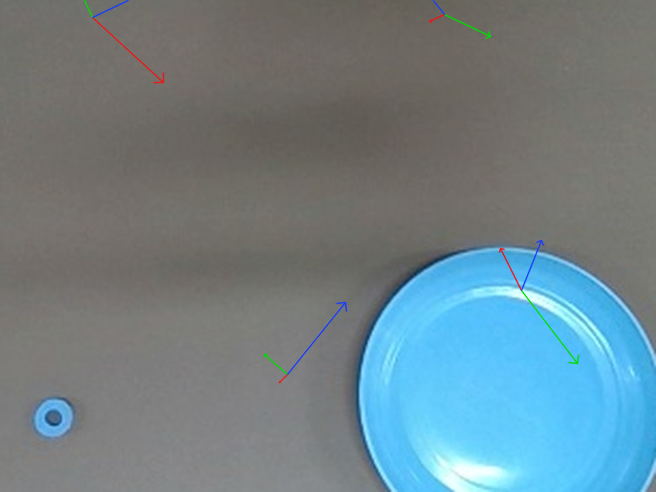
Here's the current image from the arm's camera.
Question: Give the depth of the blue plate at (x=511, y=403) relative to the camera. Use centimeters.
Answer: 55.4 centimeters.

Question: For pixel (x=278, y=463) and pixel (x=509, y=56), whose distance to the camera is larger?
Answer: Pixel (x=509, y=56).

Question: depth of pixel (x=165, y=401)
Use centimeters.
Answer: 54.4 centimeters.

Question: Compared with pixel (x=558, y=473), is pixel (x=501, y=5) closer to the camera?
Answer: No.

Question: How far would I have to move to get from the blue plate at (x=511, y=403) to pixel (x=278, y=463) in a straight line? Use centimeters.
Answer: 15.9 centimeters.

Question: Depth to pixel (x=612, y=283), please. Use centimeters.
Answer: 58.4 centimeters.

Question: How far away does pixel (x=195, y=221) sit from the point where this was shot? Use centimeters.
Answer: 57.6 centimeters.

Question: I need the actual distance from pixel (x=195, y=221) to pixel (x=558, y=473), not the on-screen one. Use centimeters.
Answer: 29.4 centimeters.

